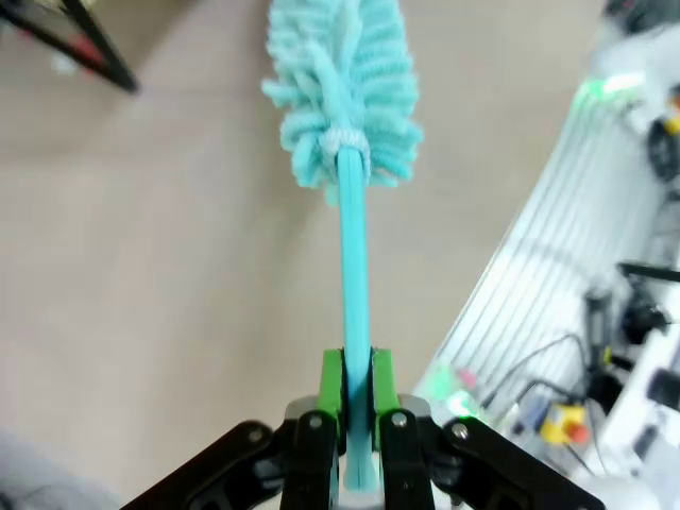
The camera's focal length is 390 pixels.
(1) How far into the scene is point (45, 89), counting from the camera? No need to be exact.
Solution: 261 millimetres
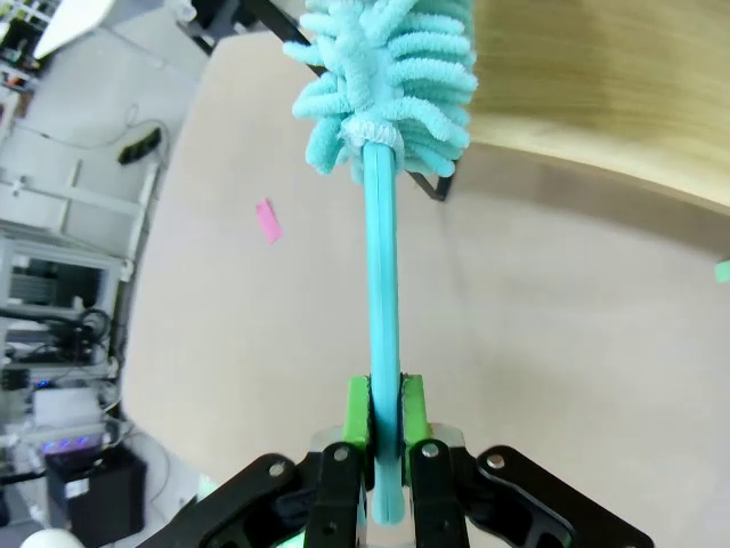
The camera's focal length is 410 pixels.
(2) How far into the scene is point (509, 258), counting from the camera? No need to be exact.
Solution: 360 millimetres
